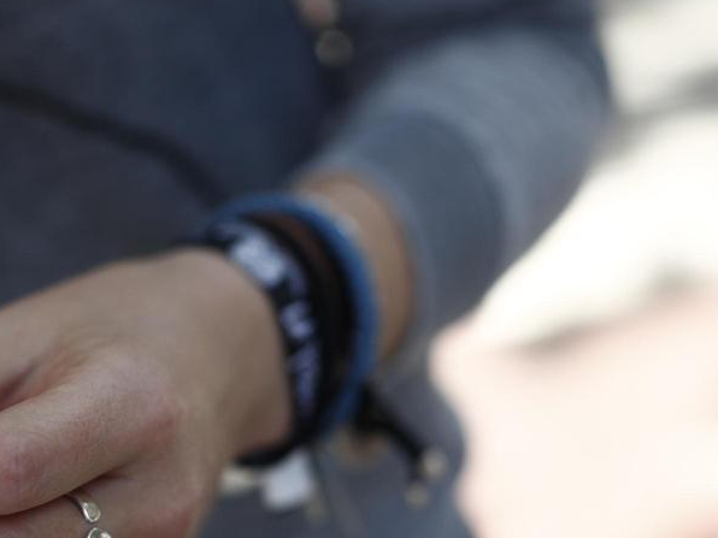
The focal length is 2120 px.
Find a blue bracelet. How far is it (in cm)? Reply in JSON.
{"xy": [349, 277], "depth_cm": 56.0}
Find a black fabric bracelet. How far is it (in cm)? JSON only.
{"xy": [289, 320], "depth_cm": 54.7}
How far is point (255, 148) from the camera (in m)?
0.656
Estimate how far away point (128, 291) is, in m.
0.504
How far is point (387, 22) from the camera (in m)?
0.676
